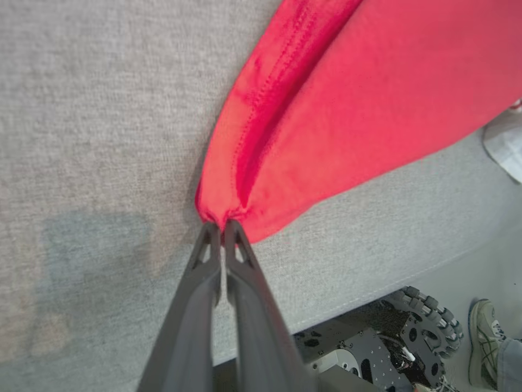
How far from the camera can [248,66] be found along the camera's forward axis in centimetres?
12.7

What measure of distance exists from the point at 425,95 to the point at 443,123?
0.084ft

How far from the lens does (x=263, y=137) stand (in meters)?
0.133

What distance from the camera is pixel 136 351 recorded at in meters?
0.104

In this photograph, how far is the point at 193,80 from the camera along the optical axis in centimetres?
11.7

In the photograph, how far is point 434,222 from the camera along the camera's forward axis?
0.735 ft

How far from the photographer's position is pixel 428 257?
0.720ft

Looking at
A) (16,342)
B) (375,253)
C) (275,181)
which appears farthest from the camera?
(375,253)

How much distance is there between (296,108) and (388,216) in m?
0.106

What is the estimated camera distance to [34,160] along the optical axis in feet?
0.278

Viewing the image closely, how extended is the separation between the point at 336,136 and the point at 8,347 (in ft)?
0.568

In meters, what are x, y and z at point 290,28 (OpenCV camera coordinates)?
(0.014, -0.083, 0.137)

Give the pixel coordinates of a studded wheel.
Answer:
(425, 321)

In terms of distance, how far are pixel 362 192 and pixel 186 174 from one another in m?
0.115

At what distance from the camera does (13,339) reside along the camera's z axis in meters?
0.080

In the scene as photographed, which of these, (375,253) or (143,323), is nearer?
(143,323)

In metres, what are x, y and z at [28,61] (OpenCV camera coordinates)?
(-0.082, -0.048, 0.085)

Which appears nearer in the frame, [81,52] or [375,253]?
[81,52]
